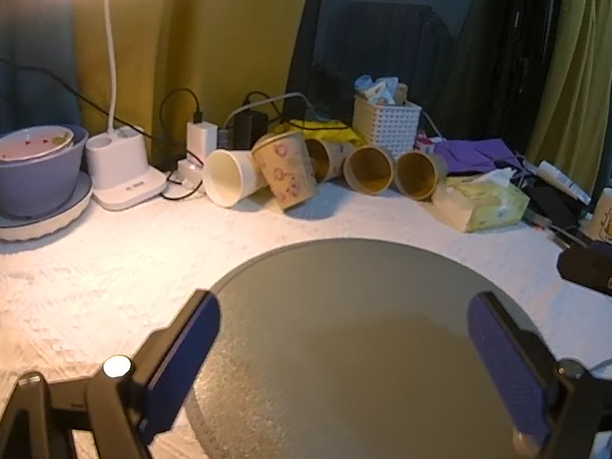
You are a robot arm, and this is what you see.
To put a marker next to the tan paper cup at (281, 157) on the side farthest from the desk lamp, should it go on the left or right of the tan paper cup in the photo?
(A) right (B) left
Answer:
A
If a flashlight at the tan paper cup were aimed straight at the desk lamp, which way across the photo would its beam point, right or left?
(A) left (B) right
Answer:
A
